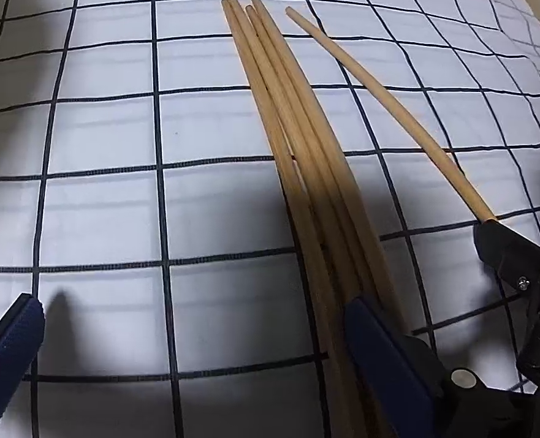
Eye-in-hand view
Q1. Please estimate how far the point at column 148, row 393 lies from the checked cloth at pixel column 121, row 127. Tell me briefly.
A1. Roughly 10.4 cm in a straight line.

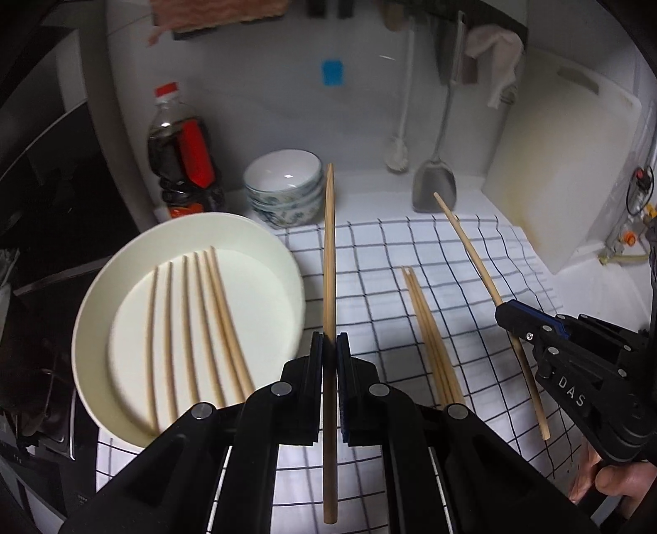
Q2. Please estimate how far the cream dish at pixel column 283, row 251 lies from the checked cloth at pixel column 412, row 255. Tell me briefly.
A2. Roughly 20.0 cm in a straight line.

